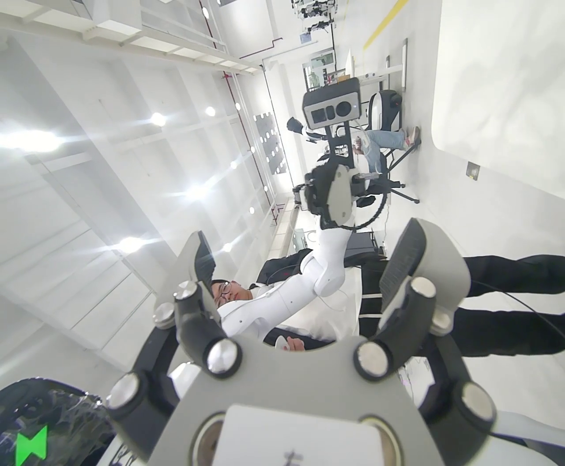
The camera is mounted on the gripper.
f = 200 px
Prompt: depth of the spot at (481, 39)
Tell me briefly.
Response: 0.28 metres.

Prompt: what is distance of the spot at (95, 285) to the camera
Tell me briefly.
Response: The camera is 2.92 metres from the spot at (95, 285).

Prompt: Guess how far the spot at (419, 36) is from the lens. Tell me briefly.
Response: It's about 1.83 metres away.

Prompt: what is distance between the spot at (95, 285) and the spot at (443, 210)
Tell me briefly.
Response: My estimate is 4.62 metres.

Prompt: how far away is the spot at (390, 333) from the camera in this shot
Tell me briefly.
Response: 0.06 metres or so.

